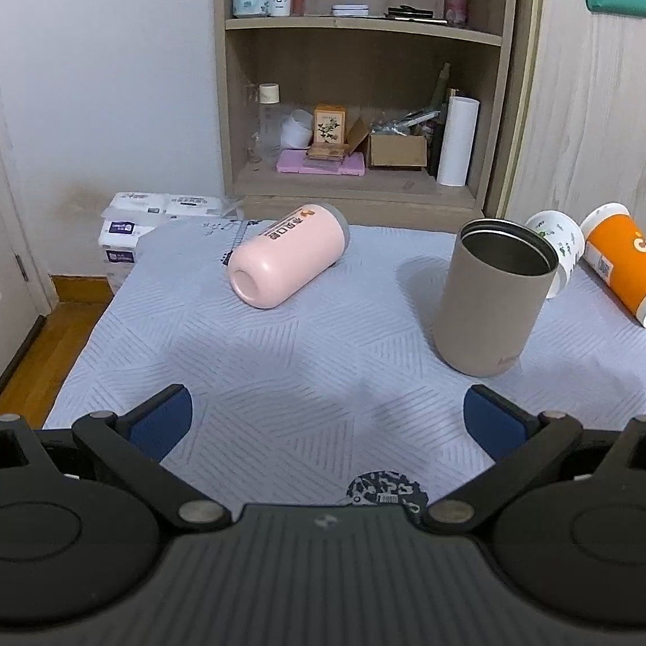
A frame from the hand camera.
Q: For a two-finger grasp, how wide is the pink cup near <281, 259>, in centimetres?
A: Approximately 5.8 cm.
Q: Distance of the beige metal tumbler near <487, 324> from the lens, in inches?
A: Somewhere near 10.8 in.
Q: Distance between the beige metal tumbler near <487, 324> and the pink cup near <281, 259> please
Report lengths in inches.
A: Close to 6.6 in.
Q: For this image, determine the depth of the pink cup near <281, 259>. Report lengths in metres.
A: Maybe 0.343 m.
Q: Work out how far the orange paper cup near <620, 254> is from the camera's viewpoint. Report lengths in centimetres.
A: Looks like 37.7 cm.
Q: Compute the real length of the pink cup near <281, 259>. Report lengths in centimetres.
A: It measures roughly 12.0 cm.
